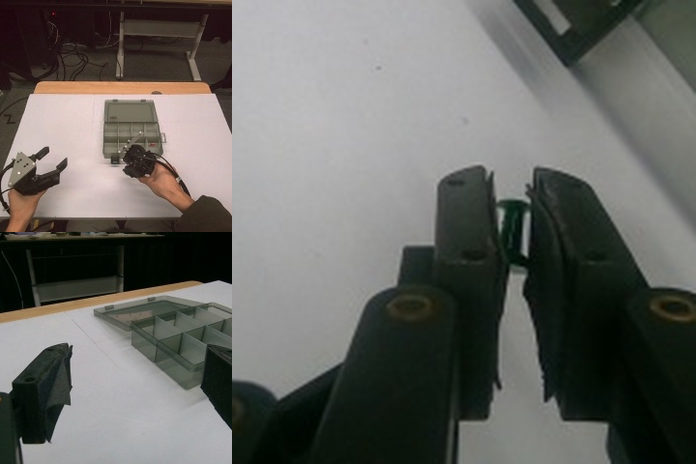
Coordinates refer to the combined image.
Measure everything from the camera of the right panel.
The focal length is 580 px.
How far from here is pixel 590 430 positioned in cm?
13.6

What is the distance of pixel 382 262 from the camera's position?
139 mm

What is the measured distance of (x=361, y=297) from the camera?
13.9 centimetres

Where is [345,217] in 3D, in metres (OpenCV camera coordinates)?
(-0.029, -0.004, 0.140)

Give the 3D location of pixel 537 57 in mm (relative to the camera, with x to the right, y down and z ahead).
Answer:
(18, -43, 141)

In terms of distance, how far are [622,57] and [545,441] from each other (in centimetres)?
9.3

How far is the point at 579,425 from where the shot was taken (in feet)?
0.447

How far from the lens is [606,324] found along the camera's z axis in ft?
0.254

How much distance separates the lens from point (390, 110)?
0.463 feet

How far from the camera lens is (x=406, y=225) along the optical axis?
14.0 cm

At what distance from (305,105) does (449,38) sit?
0.039 meters

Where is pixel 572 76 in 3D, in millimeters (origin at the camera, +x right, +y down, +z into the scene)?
(26, -38, 140)

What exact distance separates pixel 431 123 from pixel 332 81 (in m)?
0.027

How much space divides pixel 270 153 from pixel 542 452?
0.096 meters

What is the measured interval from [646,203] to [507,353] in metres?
0.048

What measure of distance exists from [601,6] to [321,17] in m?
0.069

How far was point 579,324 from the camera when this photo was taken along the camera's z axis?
7.8 cm

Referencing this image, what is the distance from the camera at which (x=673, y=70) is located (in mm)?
140
